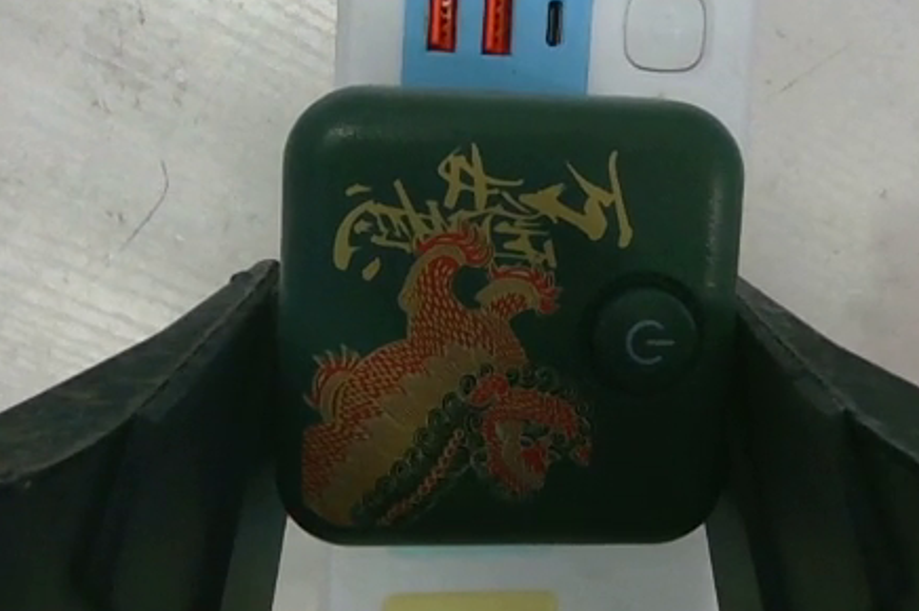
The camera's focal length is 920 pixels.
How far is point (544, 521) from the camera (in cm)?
11.1
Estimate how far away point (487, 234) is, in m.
0.108
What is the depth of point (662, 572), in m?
0.182
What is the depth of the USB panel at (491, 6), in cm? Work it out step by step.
Real span: about 3.3 cm
Endpoints: (406, 2), (589, 12)
Span in pixels = sqrt((589 - 406)^2 + (12 - 2)^2) = 183 px
Depth = focal length * real span / span in pixels = 920 * 3.3 / 183 = 16.6 cm
